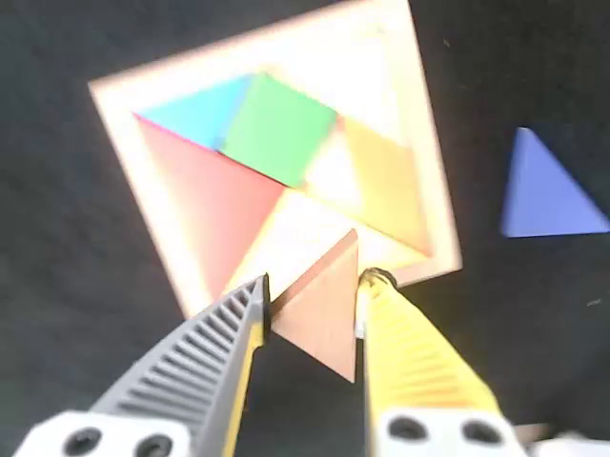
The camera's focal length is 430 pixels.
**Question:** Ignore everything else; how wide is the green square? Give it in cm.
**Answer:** About 3.5 centimetres.

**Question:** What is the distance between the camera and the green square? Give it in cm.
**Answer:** That's 17.5 centimetres.

